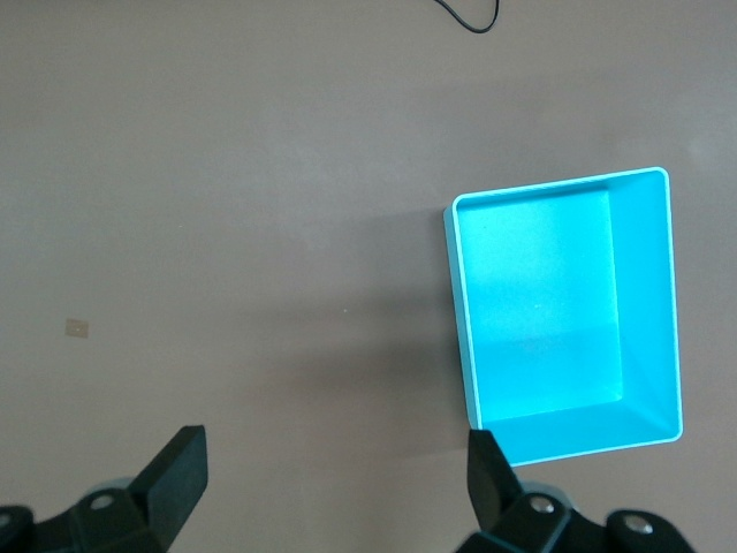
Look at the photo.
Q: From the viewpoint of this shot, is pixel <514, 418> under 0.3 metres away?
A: nope
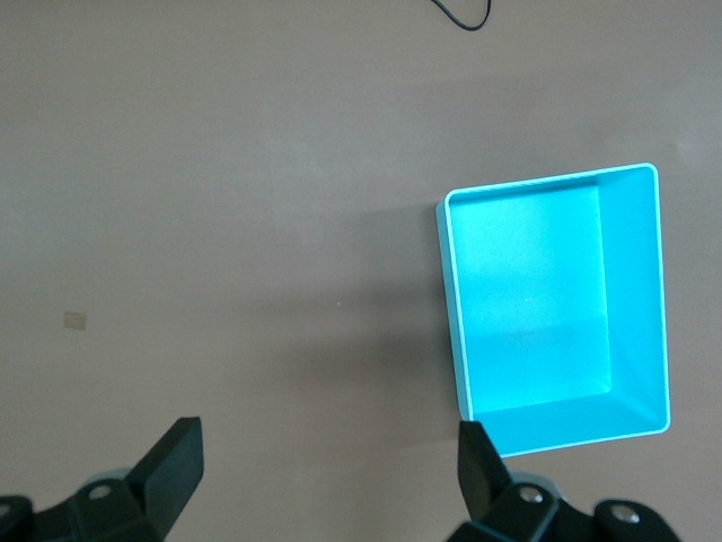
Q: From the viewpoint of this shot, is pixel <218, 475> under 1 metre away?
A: yep
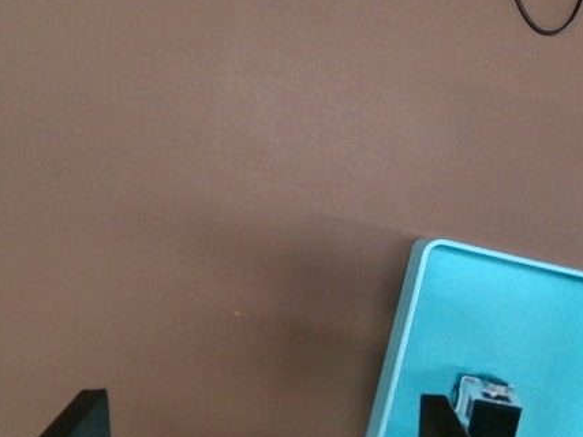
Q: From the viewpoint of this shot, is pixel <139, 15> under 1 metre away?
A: yep
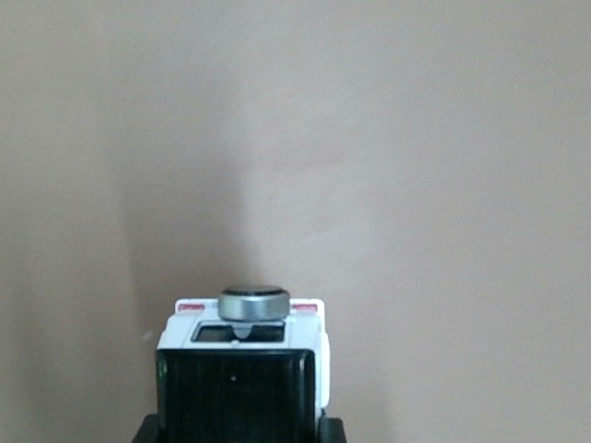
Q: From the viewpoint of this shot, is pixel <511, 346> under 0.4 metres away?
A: yep
